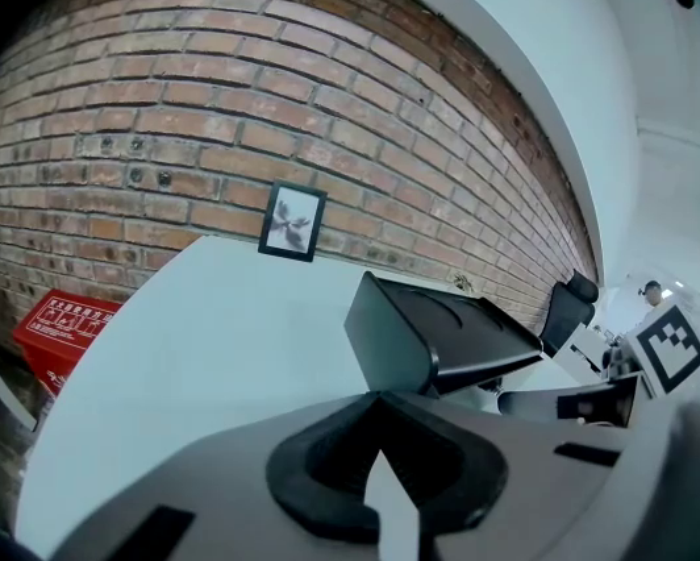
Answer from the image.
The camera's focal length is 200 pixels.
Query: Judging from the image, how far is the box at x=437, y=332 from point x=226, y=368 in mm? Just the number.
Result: 187
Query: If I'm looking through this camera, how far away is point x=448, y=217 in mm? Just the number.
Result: 515
